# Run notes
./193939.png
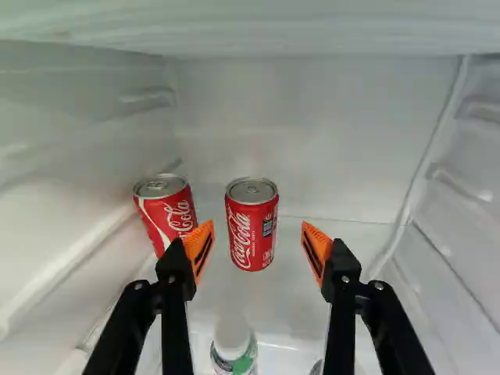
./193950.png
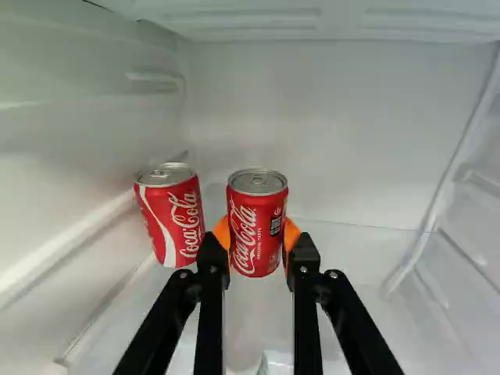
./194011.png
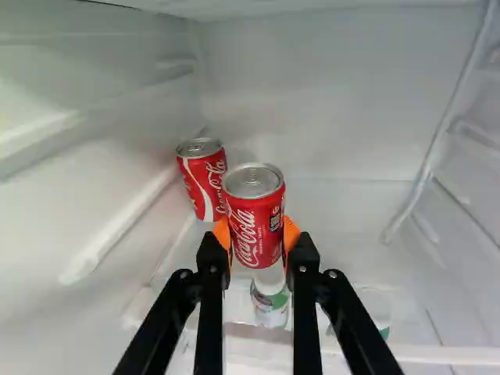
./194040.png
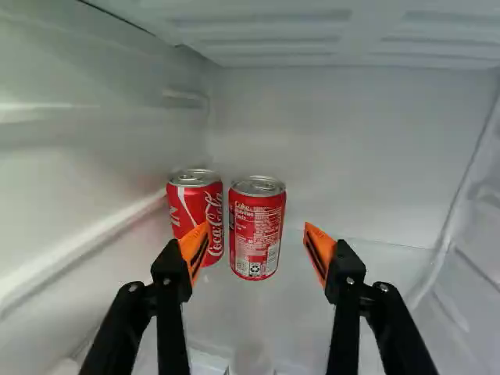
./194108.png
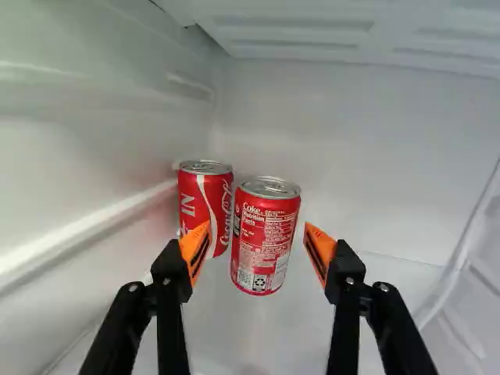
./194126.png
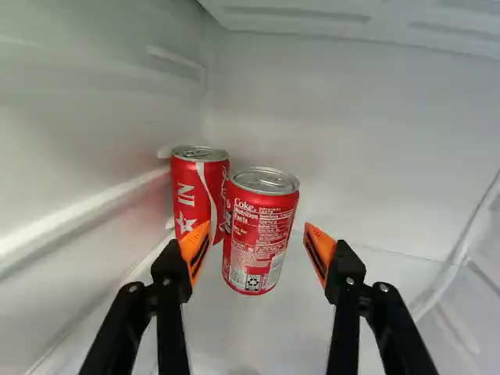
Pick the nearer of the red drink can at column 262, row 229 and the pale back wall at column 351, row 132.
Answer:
It's the red drink can.
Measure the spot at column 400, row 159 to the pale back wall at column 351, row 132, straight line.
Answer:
Roughly 2.6 in.
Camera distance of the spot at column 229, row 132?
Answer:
Roughly 9.6 in.
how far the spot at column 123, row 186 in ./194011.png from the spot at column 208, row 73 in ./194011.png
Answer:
Close to 8.2 in.
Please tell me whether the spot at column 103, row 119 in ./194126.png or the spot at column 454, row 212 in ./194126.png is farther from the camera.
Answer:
The spot at column 454, row 212 in ./194126.png, it's more distant.
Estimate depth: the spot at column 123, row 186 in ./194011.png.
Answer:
Close to 6.6 in.
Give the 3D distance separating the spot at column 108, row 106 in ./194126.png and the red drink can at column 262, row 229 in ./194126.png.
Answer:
Close to 5.3 in.
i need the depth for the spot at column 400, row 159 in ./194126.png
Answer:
The spot at column 400, row 159 in ./194126.png sits about 8.6 in away.
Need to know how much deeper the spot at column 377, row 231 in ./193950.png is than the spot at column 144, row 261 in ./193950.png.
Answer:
Roughly 3.4 in.
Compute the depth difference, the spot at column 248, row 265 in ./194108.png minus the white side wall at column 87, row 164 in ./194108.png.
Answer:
Estimated 1.9 in.
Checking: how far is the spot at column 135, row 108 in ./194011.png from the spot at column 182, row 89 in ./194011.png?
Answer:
It's about 3.5 in.
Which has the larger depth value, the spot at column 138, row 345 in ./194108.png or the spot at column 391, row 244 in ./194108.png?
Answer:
The spot at column 391, row 244 in ./194108.png.
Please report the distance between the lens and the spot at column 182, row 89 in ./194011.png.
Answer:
Its depth is about 9.5 in.
